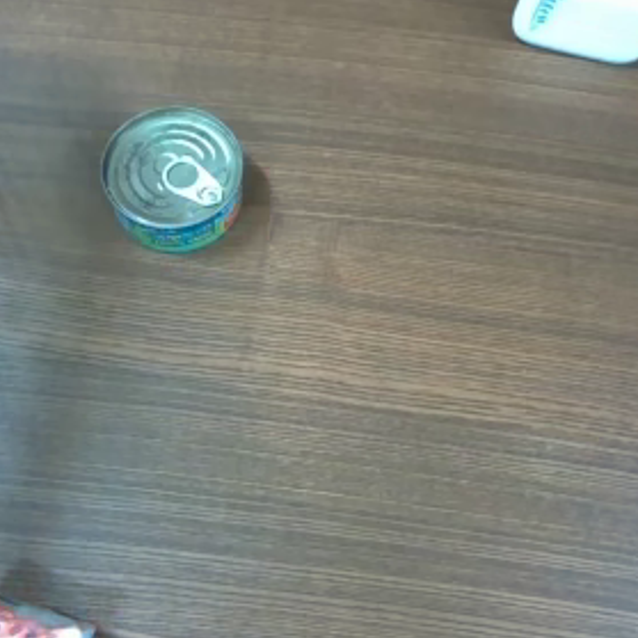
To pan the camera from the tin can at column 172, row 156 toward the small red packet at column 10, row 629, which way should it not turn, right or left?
Right.
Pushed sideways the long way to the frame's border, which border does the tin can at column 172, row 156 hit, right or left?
Right.
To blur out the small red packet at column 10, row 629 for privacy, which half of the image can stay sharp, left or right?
Right.
